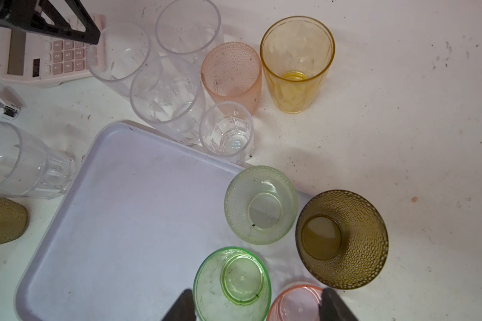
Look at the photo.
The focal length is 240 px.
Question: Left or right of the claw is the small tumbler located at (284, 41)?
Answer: right

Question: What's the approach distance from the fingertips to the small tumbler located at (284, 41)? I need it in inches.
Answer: 10.6

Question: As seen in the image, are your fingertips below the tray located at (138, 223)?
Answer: yes

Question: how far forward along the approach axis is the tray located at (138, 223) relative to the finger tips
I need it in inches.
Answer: 7.7

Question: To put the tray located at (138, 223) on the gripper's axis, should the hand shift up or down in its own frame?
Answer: down

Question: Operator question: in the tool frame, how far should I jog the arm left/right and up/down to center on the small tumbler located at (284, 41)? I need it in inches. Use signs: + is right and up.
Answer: [1.7, 3.4]

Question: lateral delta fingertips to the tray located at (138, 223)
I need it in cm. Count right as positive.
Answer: -15.3

